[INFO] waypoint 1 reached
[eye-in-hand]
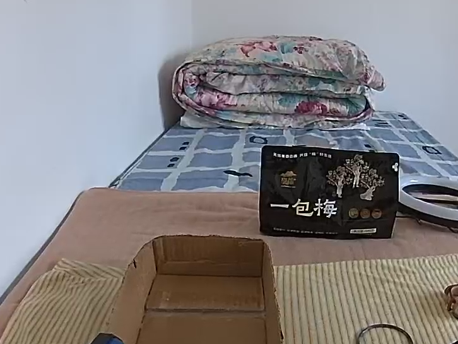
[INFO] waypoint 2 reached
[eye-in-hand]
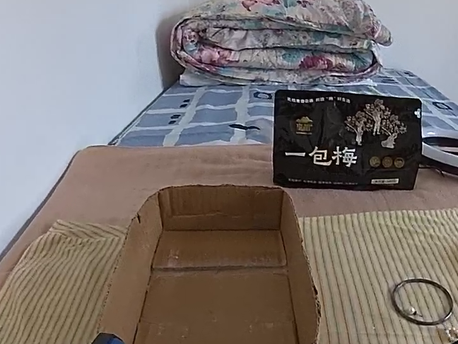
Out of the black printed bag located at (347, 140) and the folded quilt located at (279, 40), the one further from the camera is the folded quilt.
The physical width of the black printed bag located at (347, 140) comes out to 152 mm.
